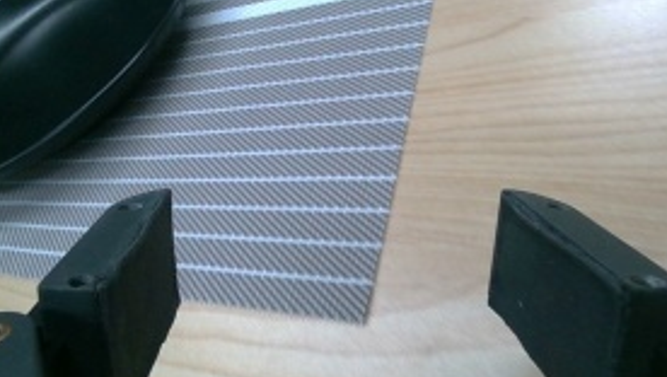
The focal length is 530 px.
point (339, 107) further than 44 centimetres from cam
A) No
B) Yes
A

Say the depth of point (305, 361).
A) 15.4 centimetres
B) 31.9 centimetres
A

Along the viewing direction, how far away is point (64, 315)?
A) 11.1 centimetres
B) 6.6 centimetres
B

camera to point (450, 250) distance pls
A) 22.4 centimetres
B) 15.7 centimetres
B

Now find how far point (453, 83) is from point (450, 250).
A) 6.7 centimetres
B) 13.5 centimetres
A

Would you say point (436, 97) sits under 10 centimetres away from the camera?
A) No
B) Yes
A

